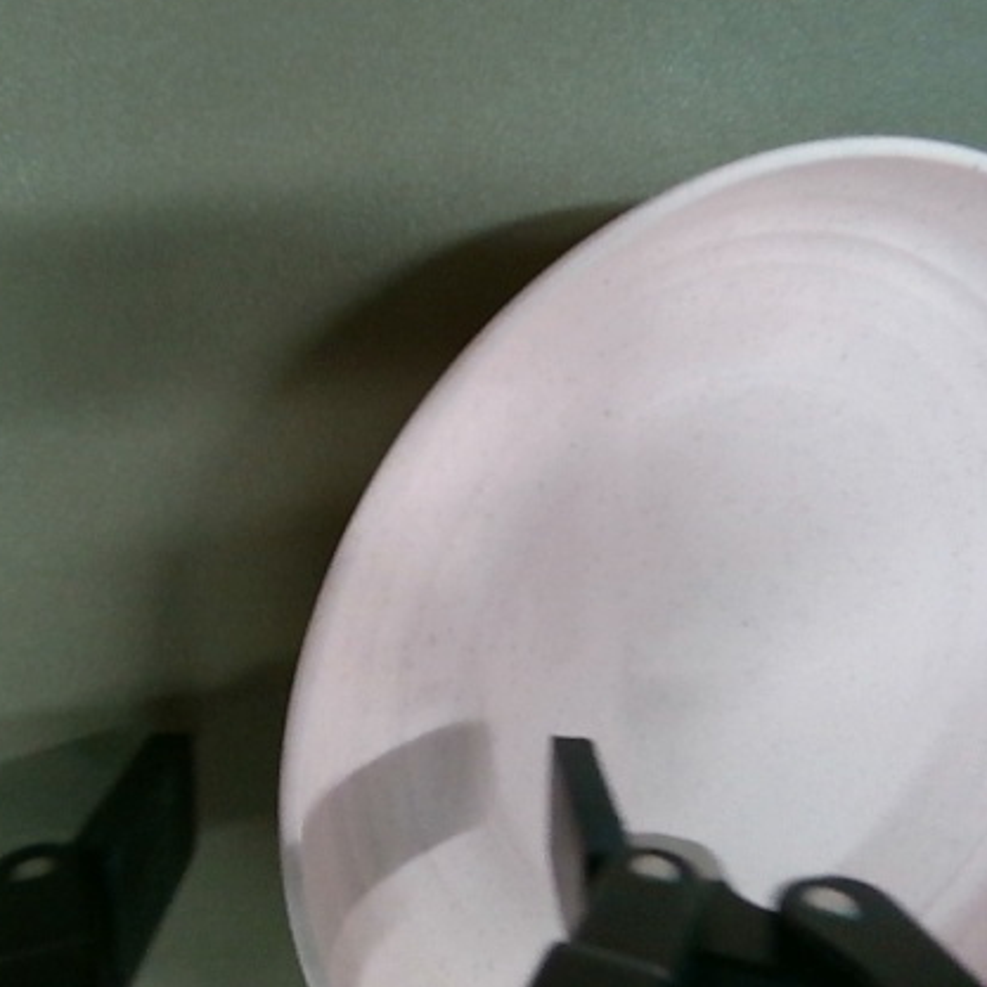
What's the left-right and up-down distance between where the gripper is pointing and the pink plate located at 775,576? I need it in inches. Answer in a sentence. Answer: The move is 3.2 inches to the right and 1.5 inches up.
